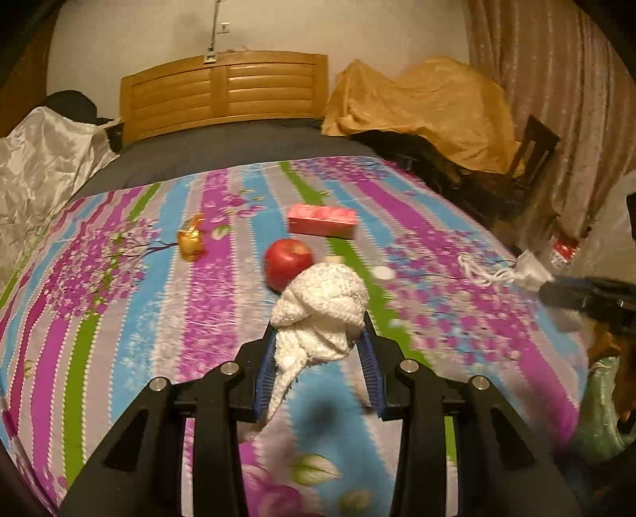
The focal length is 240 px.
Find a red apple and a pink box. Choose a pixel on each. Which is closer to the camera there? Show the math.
Red apple: pixel (286, 262), depth ~ 34.1 cm
Pink box: pixel (321, 220), depth ~ 47.0 cm
Compare the depths: 34.1 < 47.0
Closer: red apple
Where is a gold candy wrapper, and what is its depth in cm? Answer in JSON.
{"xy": [190, 240], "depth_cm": 39.7}
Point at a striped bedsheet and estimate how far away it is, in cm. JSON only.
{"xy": [119, 278], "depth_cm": 33.9}
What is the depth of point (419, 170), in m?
1.373
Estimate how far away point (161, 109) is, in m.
1.180
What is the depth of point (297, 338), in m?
0.099
